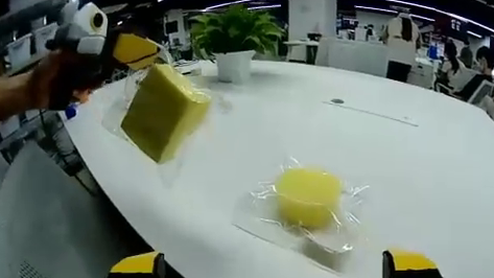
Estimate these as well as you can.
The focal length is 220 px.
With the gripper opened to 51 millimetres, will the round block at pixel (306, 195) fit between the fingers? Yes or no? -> no
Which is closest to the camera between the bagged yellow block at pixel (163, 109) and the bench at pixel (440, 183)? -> the bagged yellow block
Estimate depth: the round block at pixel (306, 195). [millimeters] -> 243 millimetres
